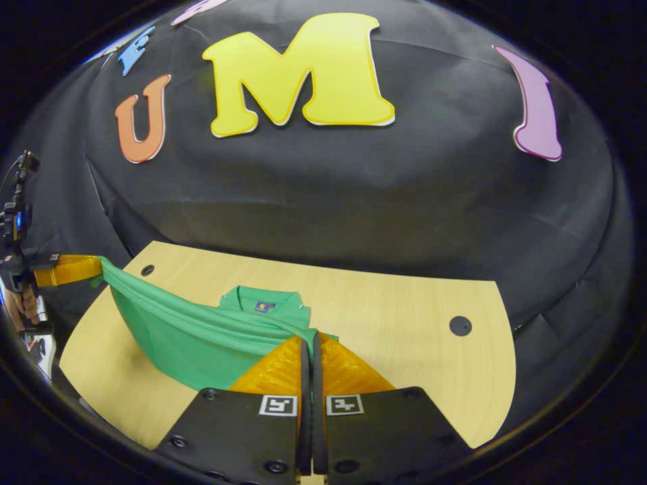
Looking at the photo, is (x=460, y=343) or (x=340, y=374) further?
(x=460, y=343)

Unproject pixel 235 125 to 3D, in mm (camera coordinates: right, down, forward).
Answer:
(-167, -263, 340)

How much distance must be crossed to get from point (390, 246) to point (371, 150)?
0.747 ft

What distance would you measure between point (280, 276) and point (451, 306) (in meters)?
0.394

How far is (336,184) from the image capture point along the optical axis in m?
0.381

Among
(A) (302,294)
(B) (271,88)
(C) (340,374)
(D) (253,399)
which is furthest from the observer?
(A) (302,294)

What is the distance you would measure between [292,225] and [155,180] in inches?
17.19

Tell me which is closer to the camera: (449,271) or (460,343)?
(460,343)

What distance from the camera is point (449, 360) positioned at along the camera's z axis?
0.907ft

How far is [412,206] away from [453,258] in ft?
0.602

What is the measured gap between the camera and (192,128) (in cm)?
34.9

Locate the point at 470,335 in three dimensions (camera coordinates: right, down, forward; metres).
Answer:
(0.293, 0.200, 0.312)

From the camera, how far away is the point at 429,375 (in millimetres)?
261

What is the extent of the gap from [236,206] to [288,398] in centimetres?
47.1

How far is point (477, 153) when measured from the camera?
270 mm

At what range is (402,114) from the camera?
273mm

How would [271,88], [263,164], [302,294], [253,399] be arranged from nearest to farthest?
[253,399] → [271,88] → [263,164] → [302,294]

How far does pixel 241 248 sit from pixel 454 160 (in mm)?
545

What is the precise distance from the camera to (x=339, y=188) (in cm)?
38.6

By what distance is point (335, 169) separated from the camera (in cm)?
36.3

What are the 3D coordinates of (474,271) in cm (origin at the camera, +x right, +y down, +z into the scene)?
(37.8, 7.8, 43.7)

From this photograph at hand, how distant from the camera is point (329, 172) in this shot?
369 mm

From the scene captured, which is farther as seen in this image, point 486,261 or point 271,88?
point 486,261
